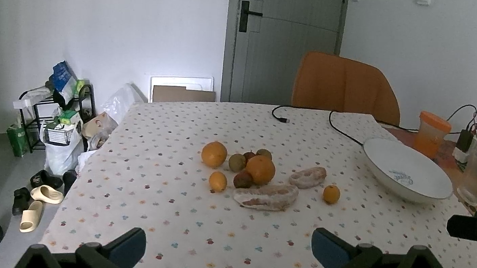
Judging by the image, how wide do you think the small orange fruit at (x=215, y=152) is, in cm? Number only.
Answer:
3.9
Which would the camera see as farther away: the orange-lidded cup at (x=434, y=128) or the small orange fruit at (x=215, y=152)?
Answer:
orange-lidded cup
